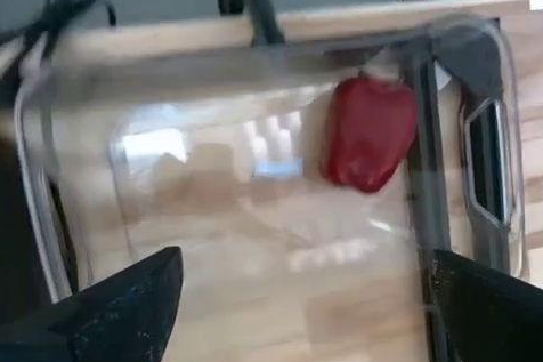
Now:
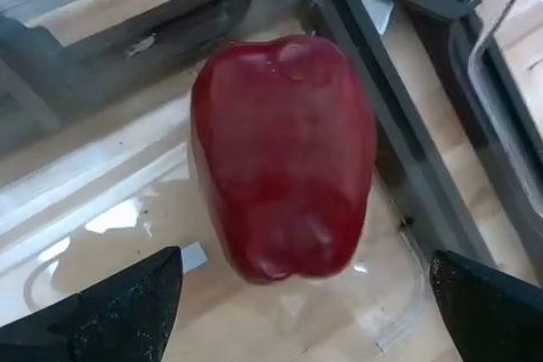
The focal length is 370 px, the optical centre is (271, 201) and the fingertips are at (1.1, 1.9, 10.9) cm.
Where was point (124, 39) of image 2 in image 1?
[314, 51]
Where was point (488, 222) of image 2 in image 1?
[457, 218]
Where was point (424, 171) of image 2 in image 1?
[432, 177]
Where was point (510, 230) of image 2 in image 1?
[468, 225]
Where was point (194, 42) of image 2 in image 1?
[343, 61]
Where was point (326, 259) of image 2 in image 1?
[369, 184]
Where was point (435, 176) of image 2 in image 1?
[436, 179]
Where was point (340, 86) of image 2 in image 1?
[406, 110]
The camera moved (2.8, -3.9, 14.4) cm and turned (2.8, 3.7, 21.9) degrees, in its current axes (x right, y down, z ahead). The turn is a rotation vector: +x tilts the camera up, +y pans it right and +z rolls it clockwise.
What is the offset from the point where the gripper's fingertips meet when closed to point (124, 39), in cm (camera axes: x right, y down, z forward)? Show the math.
Same point in image 1: (314, 51)
Lens distortion: small
Corrected for the turn = (314, 51) rotated by (-2.8, -3.7, -21.9) degrees = (236, 71)
Disparity in x = 236 − 124 = 112 px
Pixels from centre = 236 − 271 = -35 px
Depth = (focal length × move right − pixels from centre × move ahead) ÷ disparity = (370 × 2.8 − (-35) × 14.4) ÷ 112 = (1036 − (-504)) ÷ 112 = 1540 ÷ 112 = 13.8 cm
Right of the camera = (x − centre x) × depth ÷ focal length = (124 − 271) × 13.8 ÷ 370 = -5.5 cm
Down from the camera = (y − centre y) × depth ÷ focal length = (39 − 201) × 13.8 ÷ 370 = -6.0 cm
Offset = (right, down, depth) − fingertips = (-5.5, -6.0, 13.8) − (1.1, 1.9, 10.9) = (-6.6, -7.9, 2.9) cm
Between the fingers? no
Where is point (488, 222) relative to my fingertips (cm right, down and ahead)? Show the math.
Same point in image 1: (457, 218)
Lens distortion: small
Corrected for the turn = (457, 218) rotated by (-2.8, -3.7, -21.9) degrees = (425, 171)
Disparity in x = 425 − 488 = -63 px
Pixels from centre = 425 − 271 = 154 px
Depth = (focal length × move right − pixels from centre × move ahead) ÷ disparity = (370 × 2.8 − 154 × 14.4) ÷ (-63) = (1036 − 2217.6) ÷ (-63) = -1181.6 ÷ (-63) = 18.8 cm
Right of the camera = (x − centre x) × depth ÷ focal length = (488 − 271) × 18.8 ÷ 370 = 11.0 cm
Down from the camera = (y − centre y) × depth ÷ focal length = (222 − 201) × 18.8 ÷ 370 = 1.1 cm
Offset = (right, down, depth) − fingertips = (11.0, 1.1, 18.8) − (1.1, 1.9, 10.9) = (9.9, -0.8, 7.9) cm
Between the fingers? no
